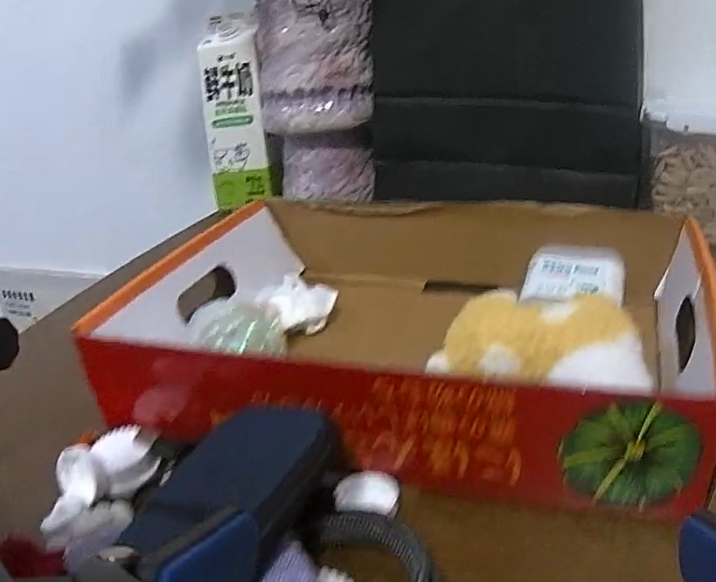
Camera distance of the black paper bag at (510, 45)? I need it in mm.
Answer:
541 mm, roughly.
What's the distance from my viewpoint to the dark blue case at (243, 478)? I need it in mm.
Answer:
Depth: 236 mm.
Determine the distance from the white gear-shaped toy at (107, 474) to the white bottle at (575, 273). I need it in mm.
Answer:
Best guess: 296 mm.
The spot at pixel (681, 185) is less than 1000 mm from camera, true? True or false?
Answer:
true
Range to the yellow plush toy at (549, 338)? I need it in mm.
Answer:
That's 310 mm.
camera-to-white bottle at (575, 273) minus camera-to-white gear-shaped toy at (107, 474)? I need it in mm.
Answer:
Roughly 81 mm.
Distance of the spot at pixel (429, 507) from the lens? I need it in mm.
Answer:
It's roughly 281 mm from the lens.
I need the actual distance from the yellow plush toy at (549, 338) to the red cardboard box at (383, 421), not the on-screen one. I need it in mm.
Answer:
approx 97 mm
